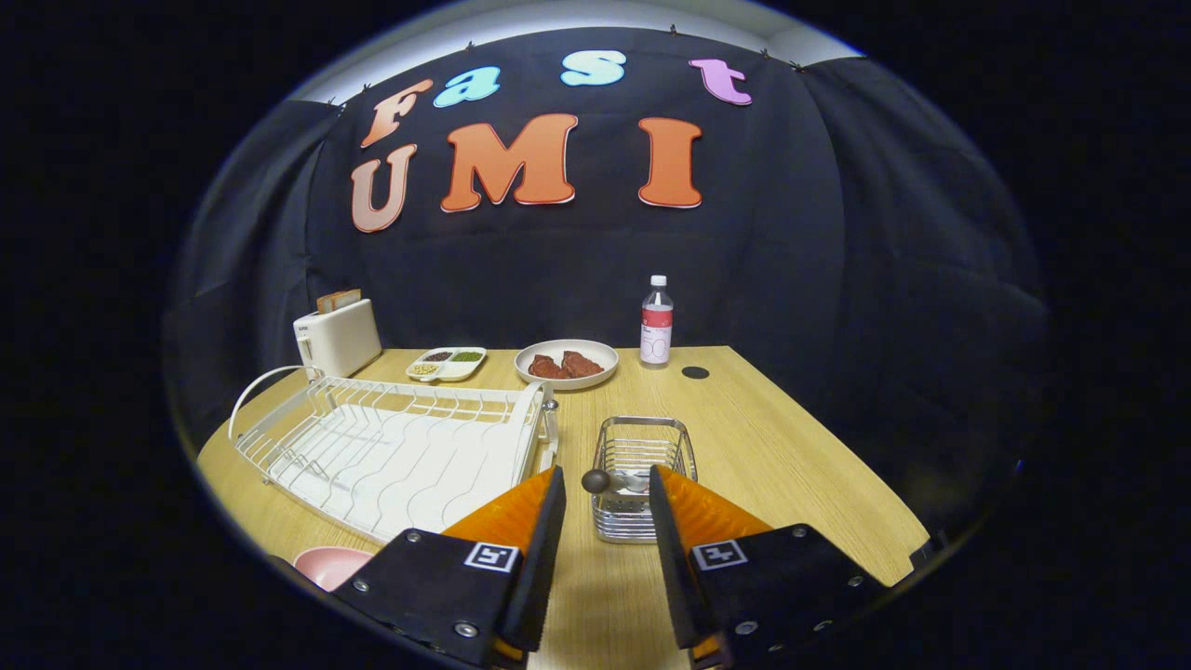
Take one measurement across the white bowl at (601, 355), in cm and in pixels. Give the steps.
Physical size ≈ 18.9 cm
Edges: (515, 364), (617, 364)
Size in pixels = 617 − 515 = 102 px
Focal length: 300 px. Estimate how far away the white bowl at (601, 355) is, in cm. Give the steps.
Depth = focal length × physical size ÷ size in pixels = 300 × 18.9 ÷ 102 = 55.6 cm
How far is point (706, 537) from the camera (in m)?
0.077
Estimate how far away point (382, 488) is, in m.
0.213
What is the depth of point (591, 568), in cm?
16.7
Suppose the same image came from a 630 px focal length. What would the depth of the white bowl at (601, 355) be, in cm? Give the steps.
Depth = focal length × physical size ÷ size in pixels = 630 × 18.9 ÷ 102 = 116.7 cm
